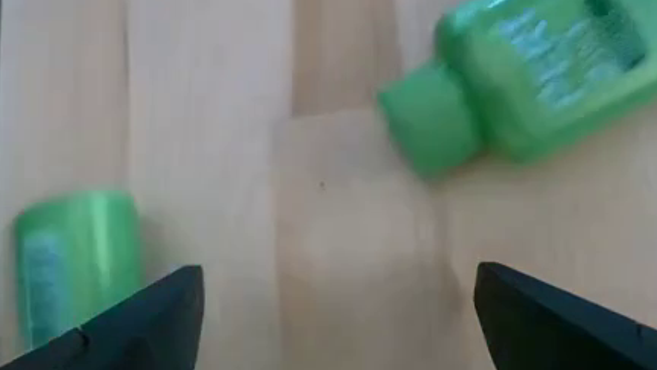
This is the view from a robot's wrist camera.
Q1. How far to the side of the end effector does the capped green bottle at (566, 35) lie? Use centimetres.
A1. 4.0 to the right

